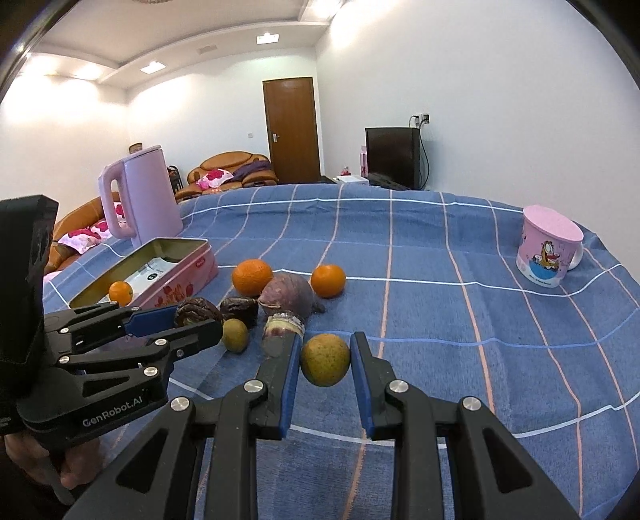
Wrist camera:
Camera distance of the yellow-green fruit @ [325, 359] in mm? 107 millimetres
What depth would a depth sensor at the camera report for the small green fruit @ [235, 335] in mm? 191 millimetres
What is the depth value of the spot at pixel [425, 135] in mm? 1366 millimetres
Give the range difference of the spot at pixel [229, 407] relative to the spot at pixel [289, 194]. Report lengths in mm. -374 millimetres
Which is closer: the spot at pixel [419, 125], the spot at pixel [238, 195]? The spot at pixel [238, 195]
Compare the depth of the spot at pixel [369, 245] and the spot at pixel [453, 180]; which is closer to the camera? The spot at pixel [369, 245]
